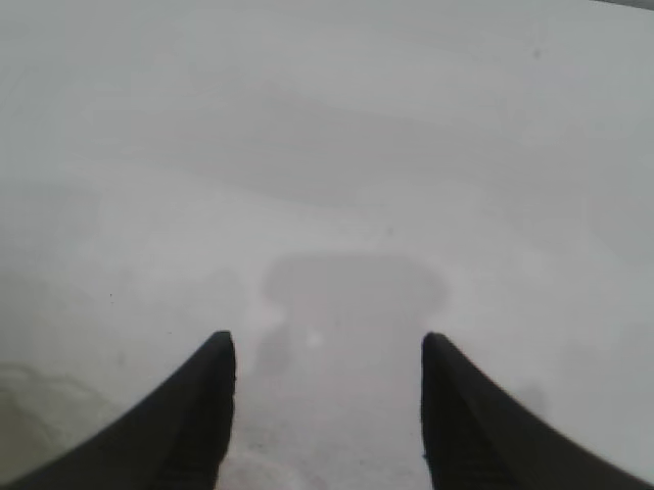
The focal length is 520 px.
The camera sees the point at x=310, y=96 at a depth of 23.5 cm.
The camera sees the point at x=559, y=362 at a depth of 20.8 cm.
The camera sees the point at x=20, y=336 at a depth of 22.7 cm.
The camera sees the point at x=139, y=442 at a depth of 7.6 cm.
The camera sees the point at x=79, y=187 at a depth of 23.7 cm.
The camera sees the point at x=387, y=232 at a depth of 22.2 cm.
